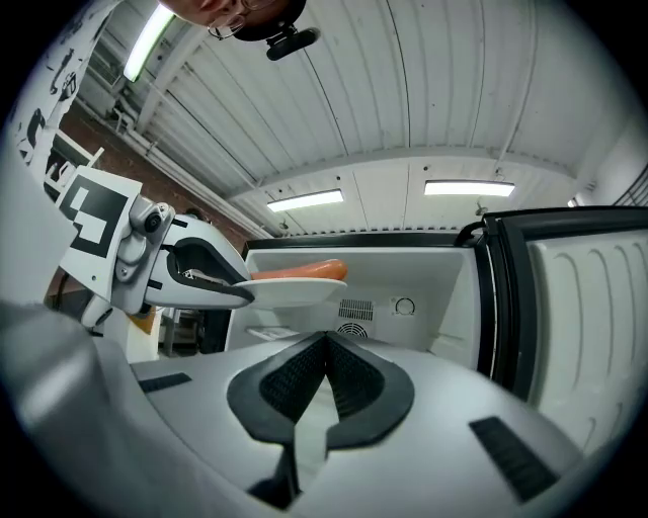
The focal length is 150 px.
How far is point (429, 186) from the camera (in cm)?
142.7
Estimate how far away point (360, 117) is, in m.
1.201
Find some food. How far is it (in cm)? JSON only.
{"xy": [331, 268], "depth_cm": 14.5}
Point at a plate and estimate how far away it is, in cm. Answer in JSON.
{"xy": [270, 293], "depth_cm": 14.3}
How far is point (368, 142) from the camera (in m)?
1.449
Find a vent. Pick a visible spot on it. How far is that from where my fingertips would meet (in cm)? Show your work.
Where the fingertips would meet: at (316, 328), depth ≈ 10.7 cm
Vent: at (358, 310), depth ≈ 37.6 cm
Forward = object depth - fingertip depth = 37.6 - 10.7 = 26.9 cm
Right of the fingertips ≈ 9.2 cm
Down from the fingertips ≈ 8.4 cm
Total distance = √(forward² + right² + down²) = √(26.9² + 9.2² + 8.4²) = 29.6 cm
